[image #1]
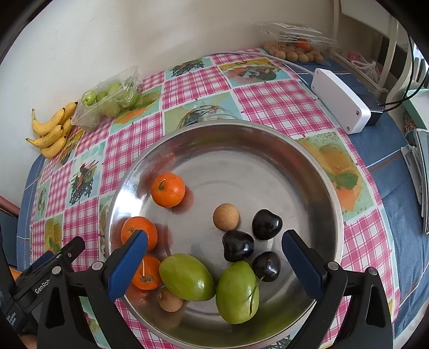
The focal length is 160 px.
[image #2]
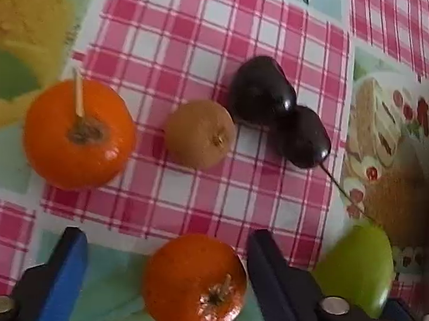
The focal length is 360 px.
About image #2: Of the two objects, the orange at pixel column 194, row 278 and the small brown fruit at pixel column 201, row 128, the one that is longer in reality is the orange.
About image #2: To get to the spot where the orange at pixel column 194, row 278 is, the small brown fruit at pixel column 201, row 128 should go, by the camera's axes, 0.003 m left, 0.048 m down and 0.015 m back.
